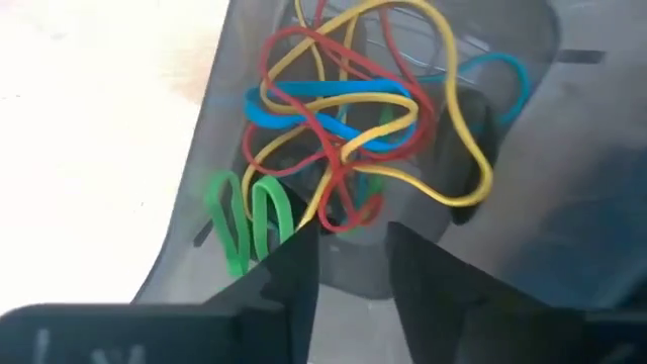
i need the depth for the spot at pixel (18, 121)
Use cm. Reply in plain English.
From the viewpoint of this photo, the spot at pixel (18, 121) is 16.1cm away.
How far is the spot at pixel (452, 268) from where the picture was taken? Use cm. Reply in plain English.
The distance from the camera to the spot at pixel (452, 268) is 6.9cm.
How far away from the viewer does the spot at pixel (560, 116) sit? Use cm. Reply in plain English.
From where the picture was taken, the spot at pixel (560, 116) is about 15.2cm away.
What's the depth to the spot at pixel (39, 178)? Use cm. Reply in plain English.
The distance between the camera and the spot at pixel (39, 178) comes out to 17.2cm.
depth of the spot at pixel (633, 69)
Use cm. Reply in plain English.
From where the picture was taken, the spot at pixel (633, 69) is about 14.3cm away.
